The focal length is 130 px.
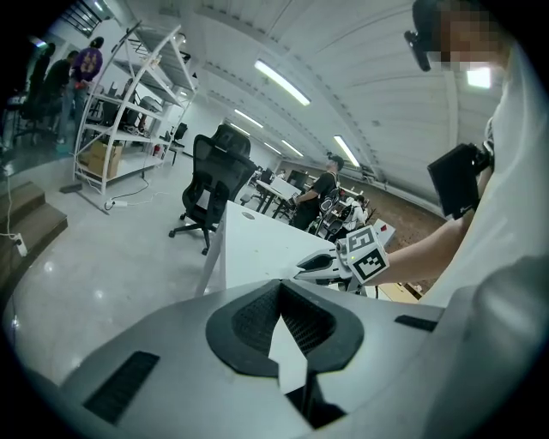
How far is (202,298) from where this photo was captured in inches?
2.61

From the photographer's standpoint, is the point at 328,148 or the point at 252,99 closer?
the point at 252,99

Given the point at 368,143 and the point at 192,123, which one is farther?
the point at 192,123

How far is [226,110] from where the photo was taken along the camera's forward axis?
4379 mm

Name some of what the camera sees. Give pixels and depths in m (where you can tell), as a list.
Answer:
- black office chair (210,183): 0.937 m
- white metal shelf rack (118,117)

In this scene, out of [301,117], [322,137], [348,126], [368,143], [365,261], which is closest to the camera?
[365,261]

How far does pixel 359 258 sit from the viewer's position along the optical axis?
0.645 feet

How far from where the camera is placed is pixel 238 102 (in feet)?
12.341

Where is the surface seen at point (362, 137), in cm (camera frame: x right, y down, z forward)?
(198.9, -187.1, 245.2)

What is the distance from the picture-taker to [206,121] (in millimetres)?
4359

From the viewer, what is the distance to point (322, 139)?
12.305 feet

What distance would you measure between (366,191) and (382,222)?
1.490 m

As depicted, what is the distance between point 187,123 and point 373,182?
24.661 feet

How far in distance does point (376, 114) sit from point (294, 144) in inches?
141.39

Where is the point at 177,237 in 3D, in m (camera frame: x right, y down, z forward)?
(-1.018, 0.215, 1.126)

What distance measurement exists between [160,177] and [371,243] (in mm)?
3139

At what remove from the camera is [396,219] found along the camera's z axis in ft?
9.651

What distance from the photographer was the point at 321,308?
63mm
